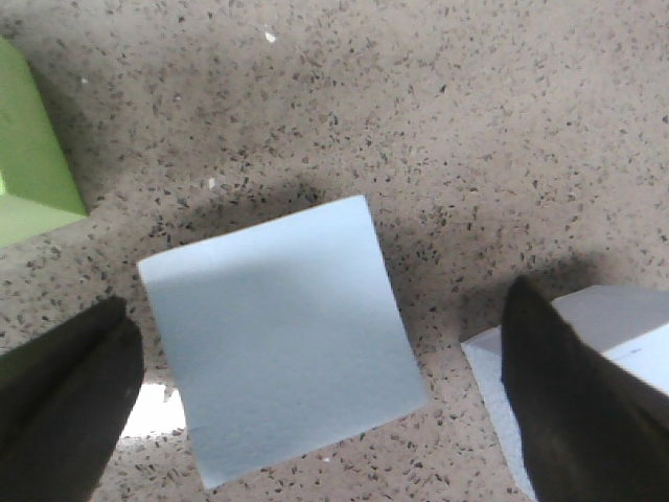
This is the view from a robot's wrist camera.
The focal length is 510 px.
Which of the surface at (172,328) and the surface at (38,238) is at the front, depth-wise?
Pretty sure it's the surface at (172,328).

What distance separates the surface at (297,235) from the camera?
Roughly 13.0 centimeters.

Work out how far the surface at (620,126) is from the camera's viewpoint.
The depth is 21.6 centimeters.

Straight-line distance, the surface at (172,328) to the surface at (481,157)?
roughly 13.7 centimeters

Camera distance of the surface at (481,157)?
Looks like 20.4 centimeters.

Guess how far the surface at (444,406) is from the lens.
Somewhere near 19.5 centimeters.

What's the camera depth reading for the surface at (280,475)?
About 18.3 centimeters.

